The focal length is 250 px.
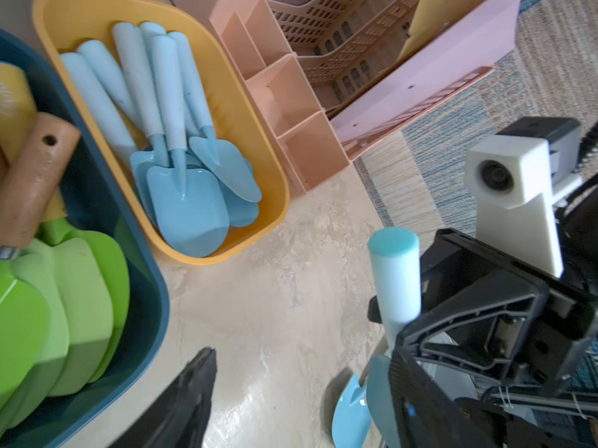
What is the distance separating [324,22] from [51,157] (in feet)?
1.631

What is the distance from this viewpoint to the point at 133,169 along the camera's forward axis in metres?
0.227

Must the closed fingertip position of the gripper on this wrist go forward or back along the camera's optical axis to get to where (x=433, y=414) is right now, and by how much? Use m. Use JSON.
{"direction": "back", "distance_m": 0.031}

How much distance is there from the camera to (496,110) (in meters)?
0.436

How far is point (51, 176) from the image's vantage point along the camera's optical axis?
0.164 m

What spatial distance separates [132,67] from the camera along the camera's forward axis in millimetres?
234

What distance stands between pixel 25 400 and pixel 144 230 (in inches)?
4.51

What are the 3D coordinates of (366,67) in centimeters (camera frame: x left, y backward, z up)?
(-14.0, -50.9, 30.5)

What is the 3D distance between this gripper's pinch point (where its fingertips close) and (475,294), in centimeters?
11.3

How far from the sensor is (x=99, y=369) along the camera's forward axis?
0.184 meters

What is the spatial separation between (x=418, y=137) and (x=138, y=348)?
1.874 feet

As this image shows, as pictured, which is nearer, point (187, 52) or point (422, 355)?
point (422, 355)

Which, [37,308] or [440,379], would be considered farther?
[440,379]

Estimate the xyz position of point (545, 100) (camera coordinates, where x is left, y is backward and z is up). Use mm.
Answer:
(-408, -395, 191)

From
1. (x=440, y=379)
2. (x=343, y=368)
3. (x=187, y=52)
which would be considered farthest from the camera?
(x=343, y=368)

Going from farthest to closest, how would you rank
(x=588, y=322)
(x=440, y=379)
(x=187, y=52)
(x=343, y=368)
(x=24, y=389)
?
(x=343, y=368) > (x=187, y=52) > (x=440, y=379) > (x=24, y=389) > (x=588, y=322)

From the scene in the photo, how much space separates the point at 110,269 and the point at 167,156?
10.7cm

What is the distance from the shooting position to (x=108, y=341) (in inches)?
7.28

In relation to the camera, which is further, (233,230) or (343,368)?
(343,368)

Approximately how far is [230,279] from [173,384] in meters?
0.218

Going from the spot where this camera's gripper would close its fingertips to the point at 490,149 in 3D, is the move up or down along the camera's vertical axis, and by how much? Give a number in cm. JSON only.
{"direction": "up", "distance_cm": 8.8}

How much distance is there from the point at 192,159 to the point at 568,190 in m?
0.289

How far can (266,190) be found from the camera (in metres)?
0.319

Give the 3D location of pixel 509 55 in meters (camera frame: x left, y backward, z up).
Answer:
(-0.347, -0.395, 0.261)

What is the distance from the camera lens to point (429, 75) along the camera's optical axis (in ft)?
0.987

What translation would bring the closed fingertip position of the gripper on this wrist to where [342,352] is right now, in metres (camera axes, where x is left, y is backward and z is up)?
(-0.061, -0.276, -0.129)

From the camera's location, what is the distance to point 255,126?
0.292m
